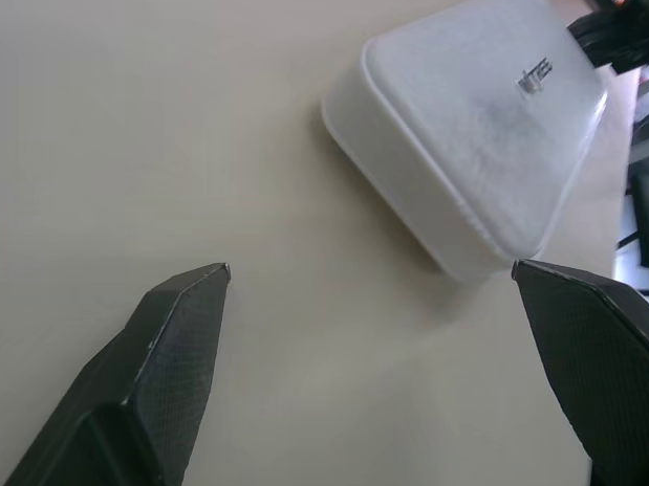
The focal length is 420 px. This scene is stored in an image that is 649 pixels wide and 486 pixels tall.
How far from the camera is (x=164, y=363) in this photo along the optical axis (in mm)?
63

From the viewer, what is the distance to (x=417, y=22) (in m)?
0.134

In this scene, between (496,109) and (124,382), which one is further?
(496,109)

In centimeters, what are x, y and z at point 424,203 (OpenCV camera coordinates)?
(3.0, -1.2, 12.3)

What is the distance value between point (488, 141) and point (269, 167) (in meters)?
0.069

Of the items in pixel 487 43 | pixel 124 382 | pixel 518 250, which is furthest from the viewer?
pixel 487 43

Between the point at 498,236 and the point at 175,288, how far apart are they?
8.9 centimetres

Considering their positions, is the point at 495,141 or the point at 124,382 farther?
the point at 495,141

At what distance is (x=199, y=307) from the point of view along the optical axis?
7.9 centimetres

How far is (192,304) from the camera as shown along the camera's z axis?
7.6cm

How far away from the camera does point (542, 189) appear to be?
13.6 cm

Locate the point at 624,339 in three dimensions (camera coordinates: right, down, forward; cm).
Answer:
(4.6, 1.5, 6.2)

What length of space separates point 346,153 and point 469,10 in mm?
81

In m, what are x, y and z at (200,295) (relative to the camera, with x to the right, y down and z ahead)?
(-0.024, 0.010, 0.080)

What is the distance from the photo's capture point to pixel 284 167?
12.6cm

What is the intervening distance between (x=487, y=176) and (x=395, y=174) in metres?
0.027

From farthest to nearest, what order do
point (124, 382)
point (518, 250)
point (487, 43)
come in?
point (487, 43), point (518, 250), point (124, 382)

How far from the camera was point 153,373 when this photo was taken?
6.0 centimetres

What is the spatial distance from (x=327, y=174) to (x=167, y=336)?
8.4cm

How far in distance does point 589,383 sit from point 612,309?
1.5 centimetres

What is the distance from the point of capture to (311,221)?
0.412ft

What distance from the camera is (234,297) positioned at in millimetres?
102
